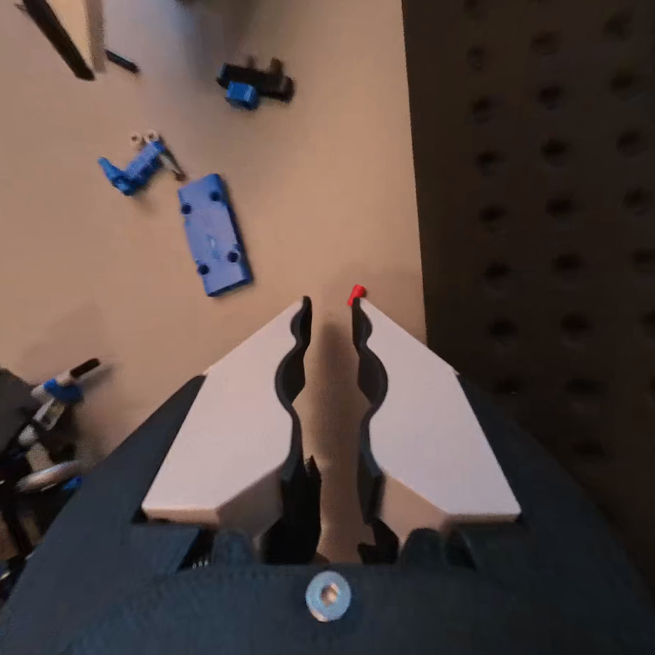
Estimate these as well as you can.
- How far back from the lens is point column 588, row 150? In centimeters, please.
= 13.0
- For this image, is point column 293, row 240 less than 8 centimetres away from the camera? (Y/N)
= N
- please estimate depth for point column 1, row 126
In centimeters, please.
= 22.2
